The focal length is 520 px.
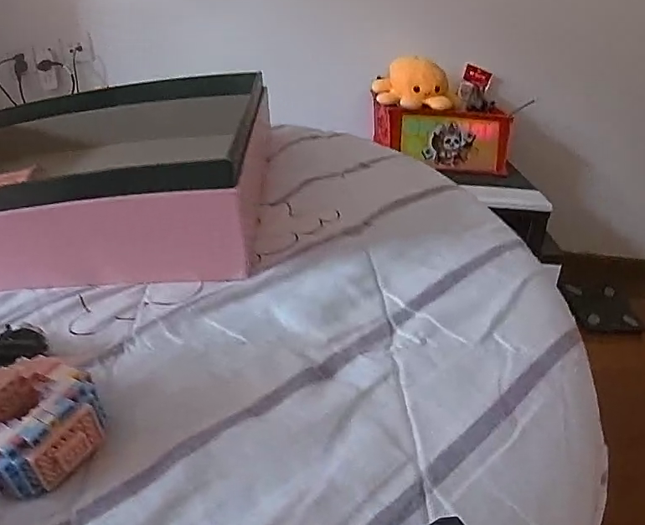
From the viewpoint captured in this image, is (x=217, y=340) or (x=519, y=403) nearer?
(x=519, y=403)

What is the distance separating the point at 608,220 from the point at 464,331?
169.7cm

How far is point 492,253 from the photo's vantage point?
0.871 feet

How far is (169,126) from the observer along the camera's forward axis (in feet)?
1.41

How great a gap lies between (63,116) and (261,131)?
20.8cm

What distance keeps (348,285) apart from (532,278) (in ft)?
0.32

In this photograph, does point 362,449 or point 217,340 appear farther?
point 217,340

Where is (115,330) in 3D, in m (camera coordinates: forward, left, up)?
(0.206, 0.088, -0.028)

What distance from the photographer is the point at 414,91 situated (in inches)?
46.36

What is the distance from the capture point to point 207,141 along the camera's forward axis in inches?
16.73

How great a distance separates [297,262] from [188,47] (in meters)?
1.21

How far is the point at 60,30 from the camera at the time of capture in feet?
3.89

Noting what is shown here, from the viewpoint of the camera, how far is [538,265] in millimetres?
268

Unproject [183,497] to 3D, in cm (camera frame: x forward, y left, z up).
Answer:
(13.4, 3.9, -6.8)

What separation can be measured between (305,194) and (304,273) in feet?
0.31

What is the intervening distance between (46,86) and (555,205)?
5.113 ft

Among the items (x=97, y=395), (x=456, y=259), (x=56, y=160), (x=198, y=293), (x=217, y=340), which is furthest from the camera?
(x=56, y=160)

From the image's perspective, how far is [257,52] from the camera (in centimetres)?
129.1

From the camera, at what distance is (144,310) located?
0.718ft

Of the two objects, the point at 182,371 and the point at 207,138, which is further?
the point at 207,138

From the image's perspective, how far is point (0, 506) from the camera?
0.410ft

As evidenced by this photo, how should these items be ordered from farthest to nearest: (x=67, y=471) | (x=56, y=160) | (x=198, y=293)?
1. (x=56, y=160)
2. (x=198, y=293)
3. (x=67, y=471)

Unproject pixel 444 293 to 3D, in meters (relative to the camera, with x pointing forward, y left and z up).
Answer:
(0.231, -0.056, -0.012)
